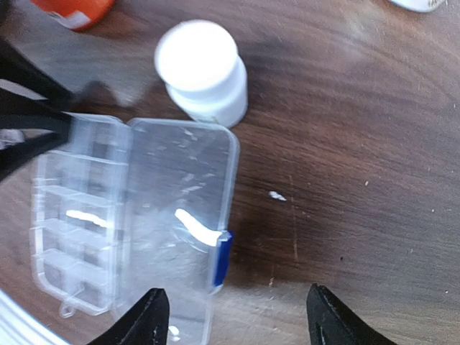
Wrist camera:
**Question:** From the camera's view, which side of the small white bottle at 198,62 faces away from the orange bottle at 77,14, left or right, so a sideways reach there won't hit the orange bottle at 77,14?
**Answer:** right

**Question:** Suppose the robot is aiming for the small white bottle at 198,62 but is positioned above the orange bottle at 77,14 by mistake. To fix this, should it move right or left?
**Answer:** right

**Question:** First claim: the small white bottle at 198,62 is not nearer the camera than the orange bottle at 77,14. Second claim: the orange bottle at 77,14 is not nearer the camera than the small white bottle at 198,62. Which is accurate, the first claim or the second claim?
**Answer:** the second claim

